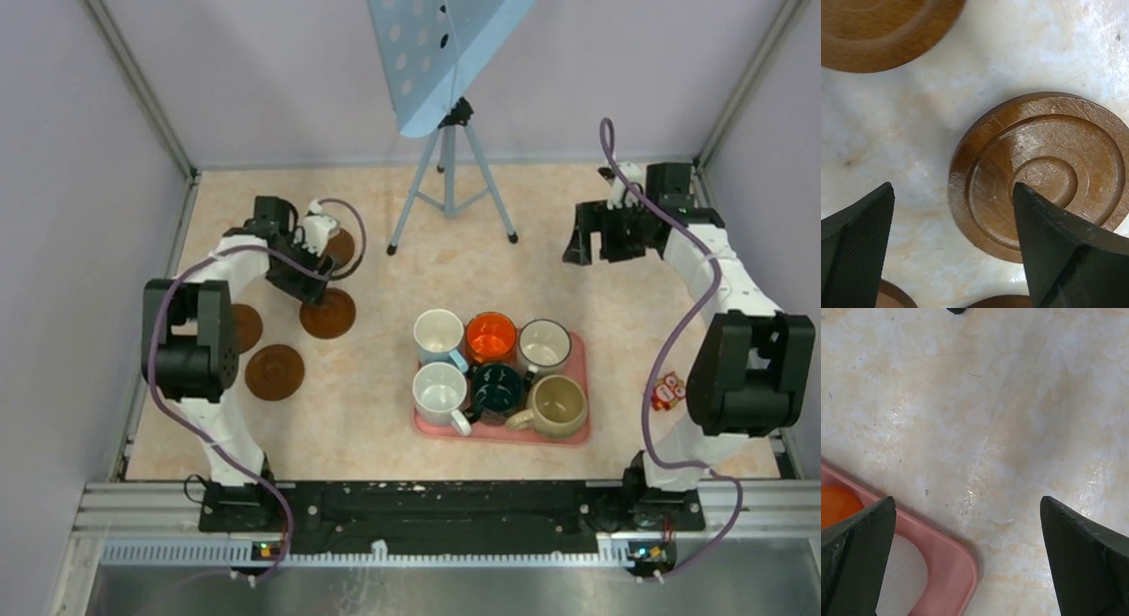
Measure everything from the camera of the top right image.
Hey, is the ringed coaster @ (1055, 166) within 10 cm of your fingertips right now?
yes

